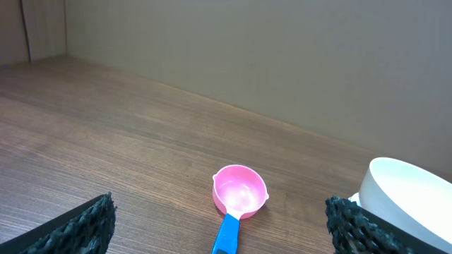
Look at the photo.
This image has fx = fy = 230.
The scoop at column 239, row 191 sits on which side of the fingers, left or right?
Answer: right
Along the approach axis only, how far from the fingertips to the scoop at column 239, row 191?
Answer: ~19.6 cm
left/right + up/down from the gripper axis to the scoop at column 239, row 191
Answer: right: 1.9 cm and down: 16.5 cm
